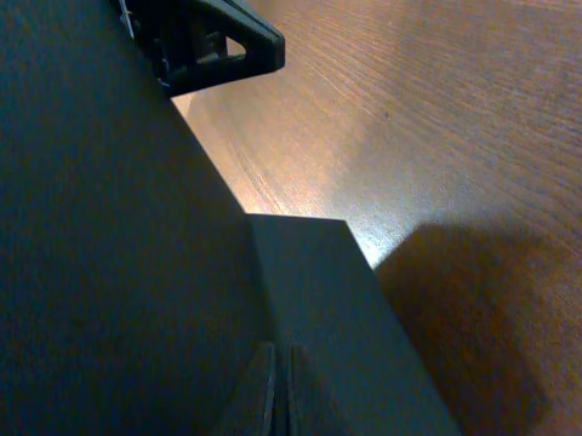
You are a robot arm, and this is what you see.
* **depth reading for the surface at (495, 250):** 235mm
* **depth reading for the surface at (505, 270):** 229mm
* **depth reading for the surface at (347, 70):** 389mm
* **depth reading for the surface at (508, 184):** 234mm
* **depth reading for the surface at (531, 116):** 229mm
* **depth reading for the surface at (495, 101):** 251mm
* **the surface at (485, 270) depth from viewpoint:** 238mm
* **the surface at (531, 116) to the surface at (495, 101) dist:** 28mm
